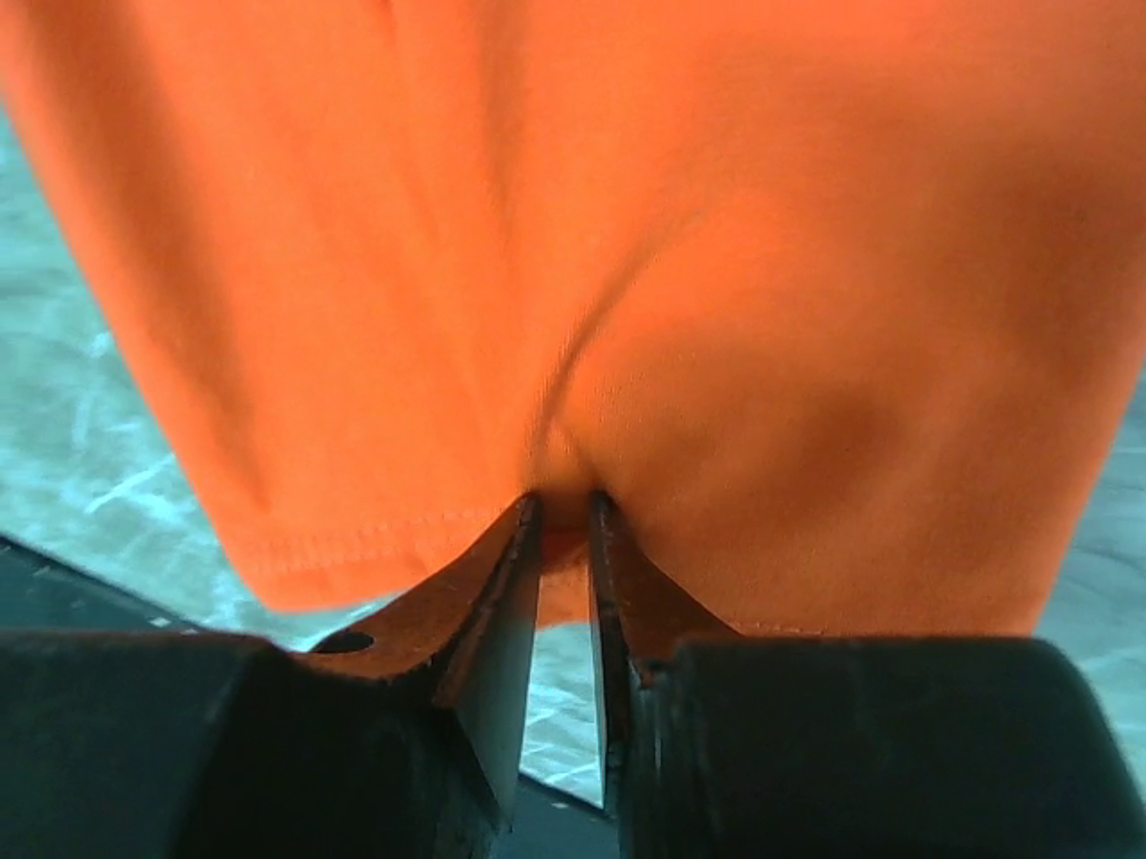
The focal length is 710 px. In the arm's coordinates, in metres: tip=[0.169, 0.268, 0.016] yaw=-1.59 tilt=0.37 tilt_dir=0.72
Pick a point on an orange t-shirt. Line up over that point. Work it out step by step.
Orange t-shirt: pixel (717, 233)
Spot straight below the gripper: (562, 513)
Offset right in the picture ≈ 0.026 m
Offset up in the picture ≈ 0.061 m
Picture right, in the arm's axes = (cos(yaw), sin(yaw)) = (cos(-1.59), sin(-1.59)) = (-0.019, -1.000)
Picture up, in the arm's axes = (-sin(yaw), cos(yaw)) = (1.000, -0.019)
Move = offset right × picture right + offset up × picture up = 0.026 × (-0.019, -1.000) + 0.061 × (1.000, -0.019) = (0.061, -0.027) m
Goal = tip + move = (0.169, 0.268) + (0.061, -0.027) = (0.230, 0.241) m
Distance to move = √(0.061² + (-0.027)²) = 0.067 m
Lined up before moving (within 0.02 m)? 0.067 ≥ 0.02, so no
